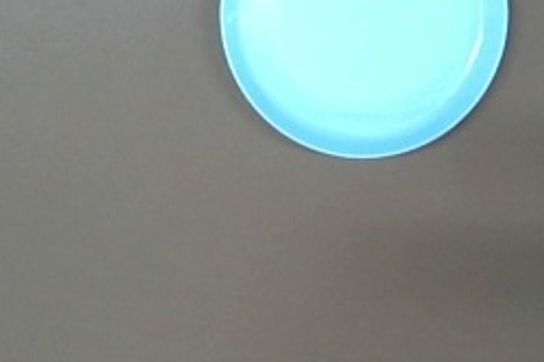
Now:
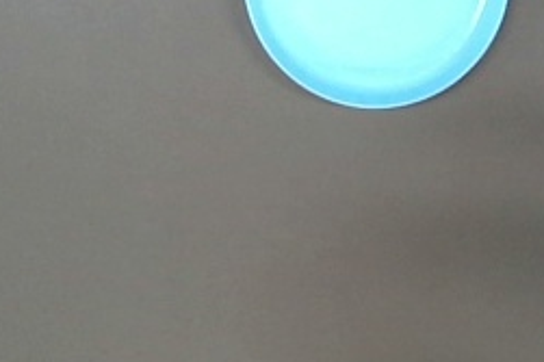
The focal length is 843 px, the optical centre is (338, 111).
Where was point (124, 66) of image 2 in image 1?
[94, 114]
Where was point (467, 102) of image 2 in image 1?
[463, 150]
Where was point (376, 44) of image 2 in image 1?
[364, 88]
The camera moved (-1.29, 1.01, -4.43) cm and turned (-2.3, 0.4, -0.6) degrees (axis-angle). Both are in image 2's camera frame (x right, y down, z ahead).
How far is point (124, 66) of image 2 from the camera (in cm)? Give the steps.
Same point in image 1: (94, 114)
Lens distortion: small
With the camera's turn undone = (94, 114) rotated by (2.3, -0.4, 0.6) degrees = (88, 78)
Parallax in x = 88 − 124 = -36 px
Pixels from centre = 88 − 338 = -250 px
Depth = (focal length × move right − pixels from centre × move ahead) / parallax = (843 × (-1.29) − (-250) × (-4.43)) / (-36) = (-1087.47 − 1107.5) / (-36) = -2194.97 / (-36) = 61.0 cm
